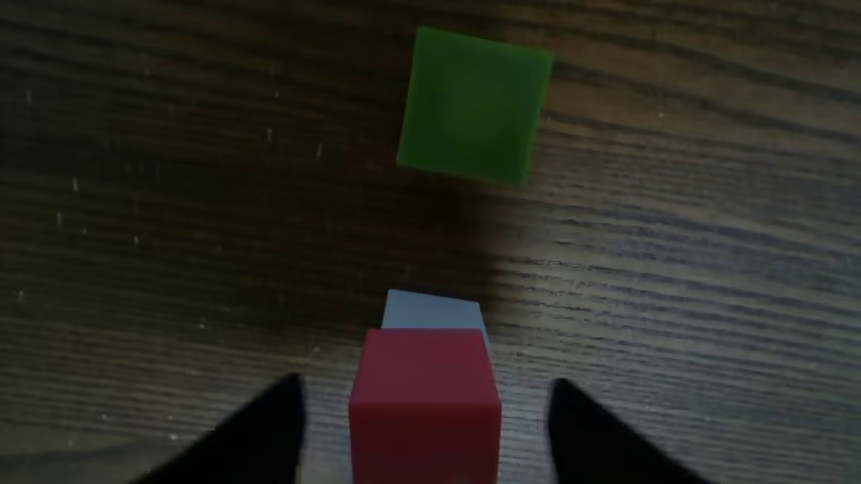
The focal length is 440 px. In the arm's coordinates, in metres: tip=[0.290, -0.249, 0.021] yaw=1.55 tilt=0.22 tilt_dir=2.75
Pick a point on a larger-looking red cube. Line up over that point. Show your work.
Larger-looking red cube: at (425, 408)
Where the gripper would land: (422, 404)
Offset right in the image ~ 0.001 m
Offset up in the image ~ 0.013 m
Image right, in the arm's axes = (cos(yaw), sin(yaw)) = (cos(1.55), sin(1.55)) = (0.021, 1.000)
Image up, in the arm's axes = (-sin(yaw), cos(yaw)) = (-1.000, 0.021)
Move = offset right * image right + offset up * image up = 0.001 * (0.021, 1.000) + 0.013 * (-1.000, 0.021) = (-0.013, 0.001) m
New position = tip + move = (0.290, -0.249) + (-0.013, 0.001) = (0.277, -0.248) m
Distance to move = sqrt((-0.013)**2 + 0.001**2) = 0.013 m
Lined up already (within 0.02 m)? 0.013 < 0.02, so yes
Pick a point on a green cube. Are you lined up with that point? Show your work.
Green cube: at (479, 79)
Where the gripper would land: (422, 404)
Offset right in the image ~ 0.012 m
Offset up in the image ~ 0.067 m
Image right, in the arm's axes = (cos(yaw), sin(yaw)) = (cos(1.55), sin(1.55)) = (0.021, 1.000)
Image up, in the arm's axes = (-sin(yaw), cos(yaw)) = (-1.000, 0.021)
Move = offset right * image right + offset up * image up = 0.012 * (0.021, 1.000) + 0.067 * (-1.000, 0.021) = (-0.067, 0.013) m
New position = tip + move = (0.290, -0.249) + (-0.067, 0.013) = (0.223, -0.236) m
Distance to move = sqrt((-0.067)**2 + 0.013**2) = 0.068 m
Lined up (within 0.02 m)? 0.068 >= 0.02, so no
